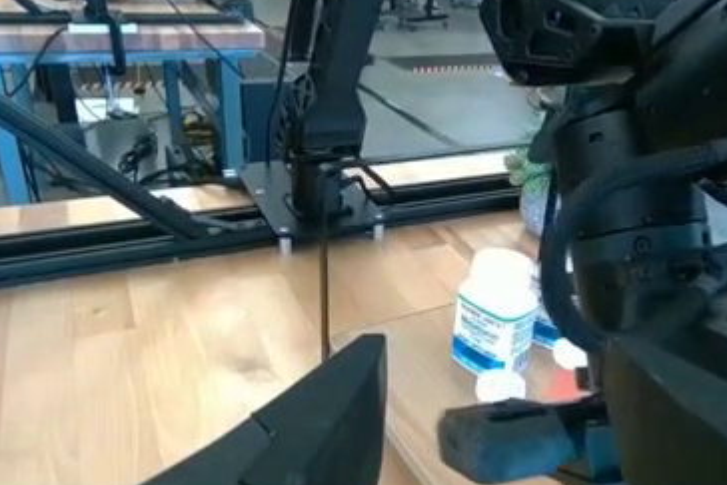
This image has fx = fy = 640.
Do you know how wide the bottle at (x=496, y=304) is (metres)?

about 0.053 m

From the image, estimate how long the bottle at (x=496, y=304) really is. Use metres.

about 0.082 m

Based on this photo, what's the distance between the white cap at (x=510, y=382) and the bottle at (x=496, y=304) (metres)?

about 0.056 m

